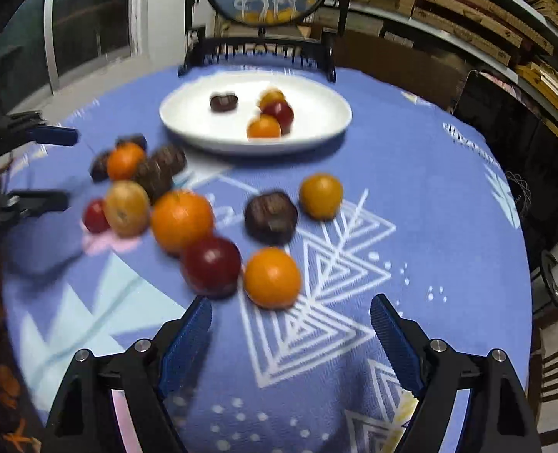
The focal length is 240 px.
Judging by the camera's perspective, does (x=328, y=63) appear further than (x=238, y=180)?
Yes

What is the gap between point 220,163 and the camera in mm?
234

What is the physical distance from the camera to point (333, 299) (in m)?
0.150

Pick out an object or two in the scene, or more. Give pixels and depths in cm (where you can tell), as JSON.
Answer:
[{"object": "dark red fruit", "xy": [212, 265], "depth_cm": 12.6}, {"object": "white oval plate", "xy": [331, 126]}, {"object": "yellowish fruit", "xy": [127, 208], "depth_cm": 15.1}, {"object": "dark brown fruit", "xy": [271, 216], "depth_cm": 16.9}]

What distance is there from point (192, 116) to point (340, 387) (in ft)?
1.121

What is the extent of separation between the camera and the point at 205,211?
152 mm

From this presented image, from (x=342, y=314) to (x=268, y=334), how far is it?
5.0 cm

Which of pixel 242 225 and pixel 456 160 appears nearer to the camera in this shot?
pixel 242 225

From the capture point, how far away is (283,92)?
0.356 m

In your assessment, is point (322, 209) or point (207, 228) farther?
point (322, 209)

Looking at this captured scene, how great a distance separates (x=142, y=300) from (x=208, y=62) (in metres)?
0.628

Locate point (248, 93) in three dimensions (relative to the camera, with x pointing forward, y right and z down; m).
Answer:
(0.349, -0.053, -0.221)

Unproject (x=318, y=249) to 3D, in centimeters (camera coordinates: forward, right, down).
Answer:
(17.6, 3.0, 1.7)

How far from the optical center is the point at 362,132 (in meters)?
0.307

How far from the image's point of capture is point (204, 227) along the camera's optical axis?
5.87 inches

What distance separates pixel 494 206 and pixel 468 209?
2.78 inches

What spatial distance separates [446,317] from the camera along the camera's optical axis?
5.54 inches

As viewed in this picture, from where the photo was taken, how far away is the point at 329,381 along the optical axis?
0.114m
